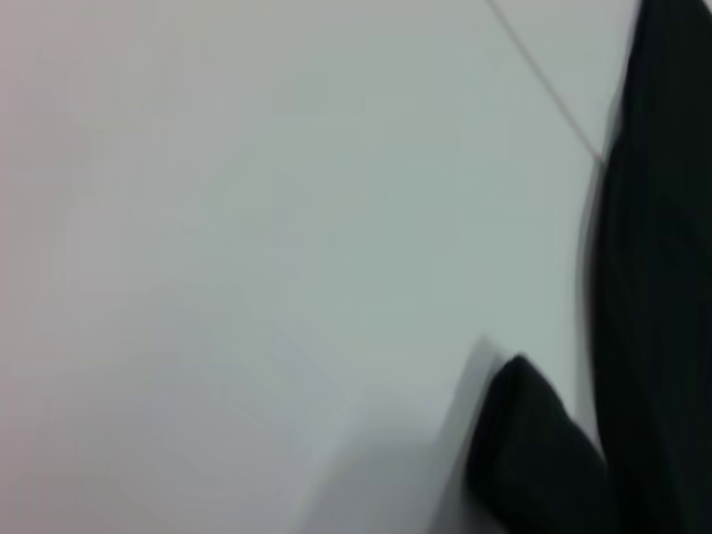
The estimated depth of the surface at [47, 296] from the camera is 16cm.
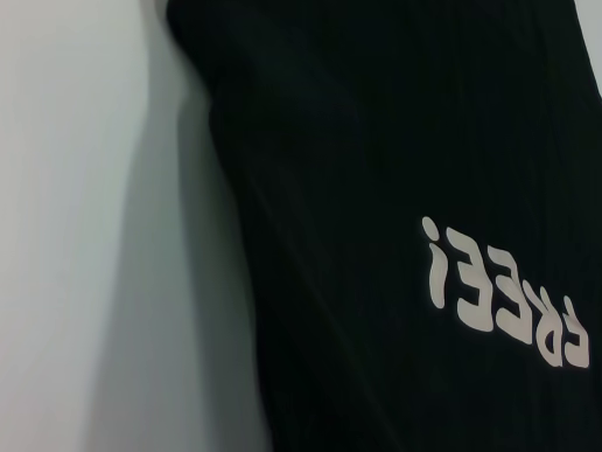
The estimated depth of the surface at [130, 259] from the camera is 21cm.
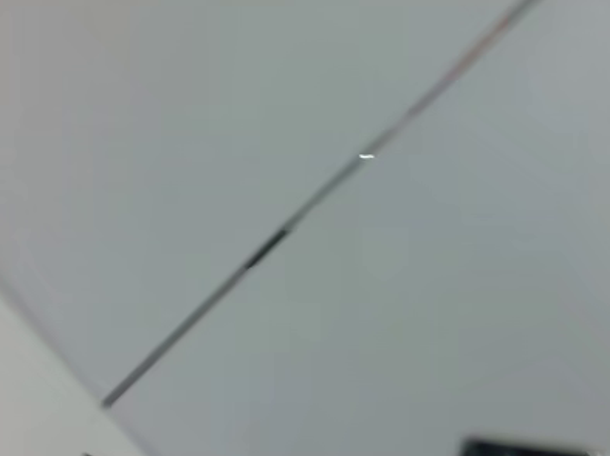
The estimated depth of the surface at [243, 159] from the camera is 73cm.
